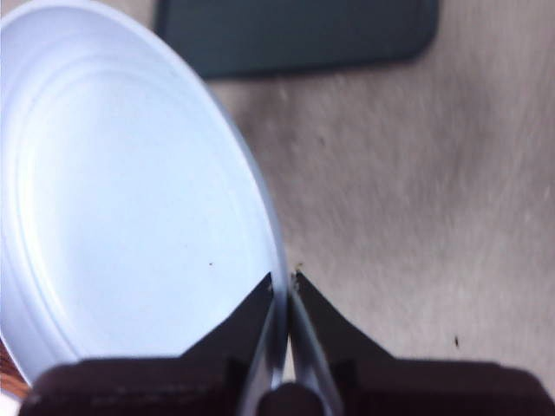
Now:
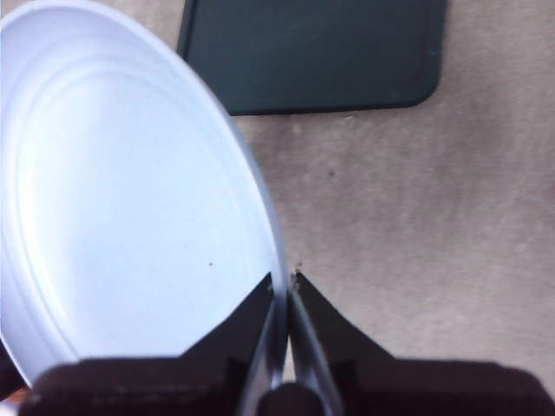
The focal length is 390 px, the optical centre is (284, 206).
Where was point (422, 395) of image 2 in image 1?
on the gripper
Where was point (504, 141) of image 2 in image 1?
[510, 96]
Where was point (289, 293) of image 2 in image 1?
on the gripper
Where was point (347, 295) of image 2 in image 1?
[341, 272]
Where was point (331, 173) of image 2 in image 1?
[321, 140]
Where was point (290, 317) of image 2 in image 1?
on the gripper
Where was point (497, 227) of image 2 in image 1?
[502, 193]
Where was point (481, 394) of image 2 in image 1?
on the gripper
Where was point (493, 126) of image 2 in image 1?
[498, 79]
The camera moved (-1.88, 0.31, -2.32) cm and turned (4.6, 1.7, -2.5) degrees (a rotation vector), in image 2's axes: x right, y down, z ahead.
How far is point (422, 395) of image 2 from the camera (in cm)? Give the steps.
In image 1: it moves with the camera, so can't triangulate
Depth by eye: about 5.3 cm
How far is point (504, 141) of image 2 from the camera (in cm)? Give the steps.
In image 1: (510, 96)
Lens distortion: small
Corrected for the turn = (510, 96) rotated by (-4.6, -1.7, 2.5) degrees = (495, 140)
Shift in x = 495 - 504 = -9 px, too small to triangulate
Depth by eye: about 27.7 cm
